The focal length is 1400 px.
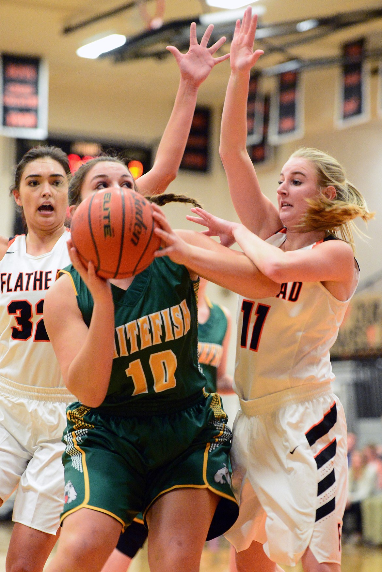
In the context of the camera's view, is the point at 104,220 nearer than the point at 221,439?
Yes

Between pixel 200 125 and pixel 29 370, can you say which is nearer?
pixel 29 370

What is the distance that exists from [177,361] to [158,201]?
2.66ft

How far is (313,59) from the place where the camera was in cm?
1953

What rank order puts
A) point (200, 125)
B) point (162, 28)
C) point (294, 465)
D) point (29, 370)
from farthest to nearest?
point (200, 125) → point (162, 28) → point (29, 370) → point (294, 465)

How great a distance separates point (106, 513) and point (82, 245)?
38.8 inches

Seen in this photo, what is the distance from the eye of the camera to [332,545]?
5.43 meters

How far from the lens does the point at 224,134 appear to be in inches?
252

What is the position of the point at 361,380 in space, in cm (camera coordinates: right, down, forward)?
(203, 113, 1664)

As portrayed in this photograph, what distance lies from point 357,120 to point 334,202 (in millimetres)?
11940

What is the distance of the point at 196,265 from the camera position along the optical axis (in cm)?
506

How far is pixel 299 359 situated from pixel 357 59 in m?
12.5

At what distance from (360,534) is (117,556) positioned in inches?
300

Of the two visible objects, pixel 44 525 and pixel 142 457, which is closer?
pixel 142 457

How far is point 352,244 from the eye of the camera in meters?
6.42

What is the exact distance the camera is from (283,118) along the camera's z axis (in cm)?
1959

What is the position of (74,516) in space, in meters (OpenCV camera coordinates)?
(-0.41, 0.82, 4.96)

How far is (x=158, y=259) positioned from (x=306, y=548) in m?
1.29

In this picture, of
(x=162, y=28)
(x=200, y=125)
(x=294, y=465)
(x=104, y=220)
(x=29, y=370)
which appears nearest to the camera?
(x=104, y=220)

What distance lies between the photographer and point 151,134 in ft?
79.3

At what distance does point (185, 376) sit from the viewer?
18.2 feet

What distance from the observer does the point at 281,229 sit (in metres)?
6.46

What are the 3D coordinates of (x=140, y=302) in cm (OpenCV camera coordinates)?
(-20, 6, 543)
